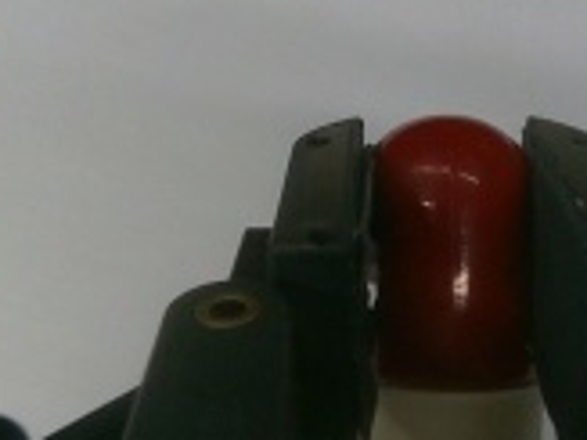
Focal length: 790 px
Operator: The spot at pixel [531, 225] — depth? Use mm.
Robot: About 92 millimetres from the camera.
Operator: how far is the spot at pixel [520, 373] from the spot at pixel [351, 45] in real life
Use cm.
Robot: ~13 centimetres
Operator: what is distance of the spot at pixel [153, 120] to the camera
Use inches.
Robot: It's 8 inches away.
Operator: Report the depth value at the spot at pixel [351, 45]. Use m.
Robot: 0.20 metres from the camera.
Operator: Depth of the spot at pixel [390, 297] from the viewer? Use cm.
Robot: Close to 9 centimetres.
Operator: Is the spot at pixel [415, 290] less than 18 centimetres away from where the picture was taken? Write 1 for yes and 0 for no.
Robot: 1
